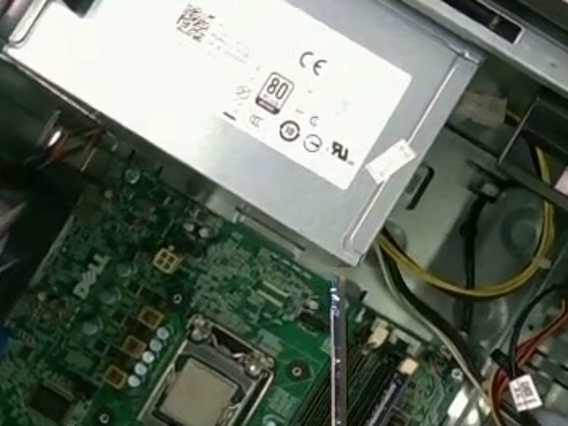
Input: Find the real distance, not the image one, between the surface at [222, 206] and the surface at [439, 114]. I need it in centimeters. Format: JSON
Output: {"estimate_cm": 17.0}
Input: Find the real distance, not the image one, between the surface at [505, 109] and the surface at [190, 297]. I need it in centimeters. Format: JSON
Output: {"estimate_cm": 18.4}
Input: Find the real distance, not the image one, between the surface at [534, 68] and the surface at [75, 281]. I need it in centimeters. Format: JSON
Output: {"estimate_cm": 25.4}
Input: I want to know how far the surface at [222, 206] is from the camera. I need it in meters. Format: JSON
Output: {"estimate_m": 0.351}
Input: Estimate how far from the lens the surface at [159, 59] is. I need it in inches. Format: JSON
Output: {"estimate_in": 8.3}
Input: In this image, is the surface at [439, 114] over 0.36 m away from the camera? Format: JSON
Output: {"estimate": false}
